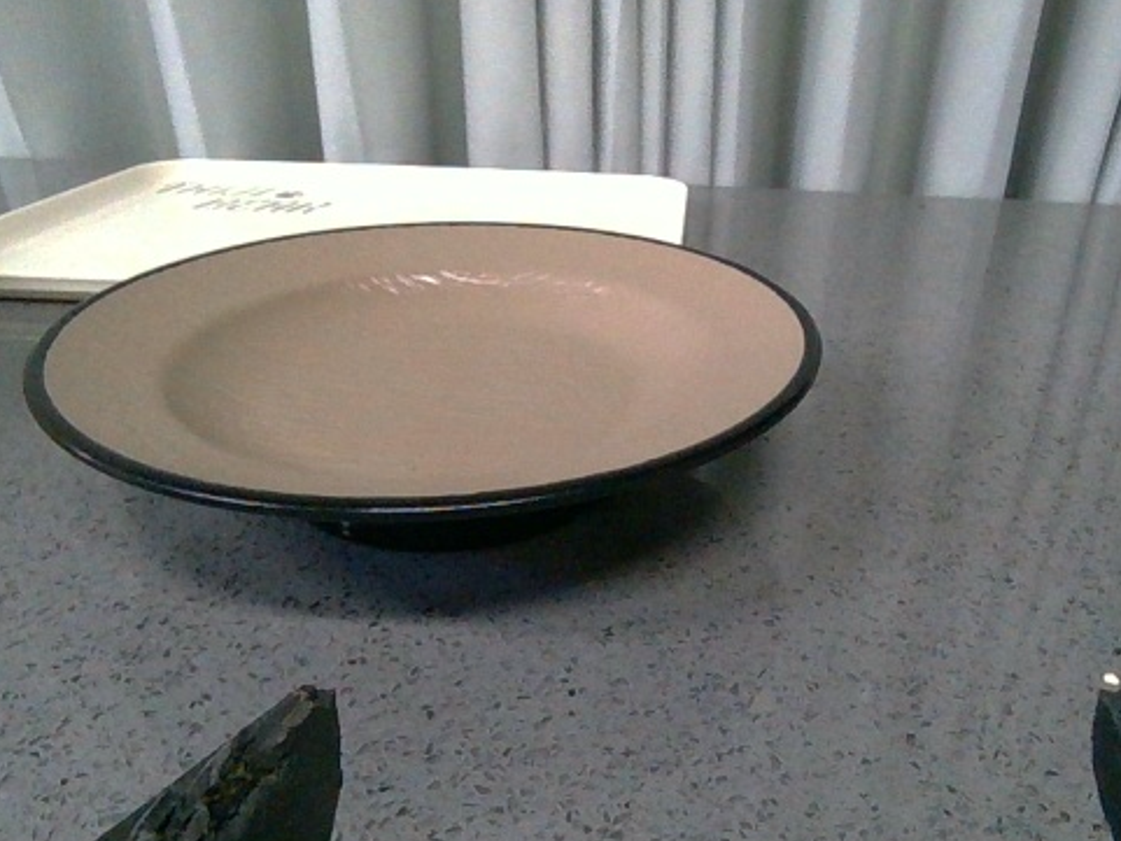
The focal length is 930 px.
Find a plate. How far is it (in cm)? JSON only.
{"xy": [422, 357], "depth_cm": 32.6}
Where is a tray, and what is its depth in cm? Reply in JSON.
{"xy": [294, 192], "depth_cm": 65.4}
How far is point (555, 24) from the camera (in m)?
0.642
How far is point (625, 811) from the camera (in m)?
0.183
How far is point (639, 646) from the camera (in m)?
0.228
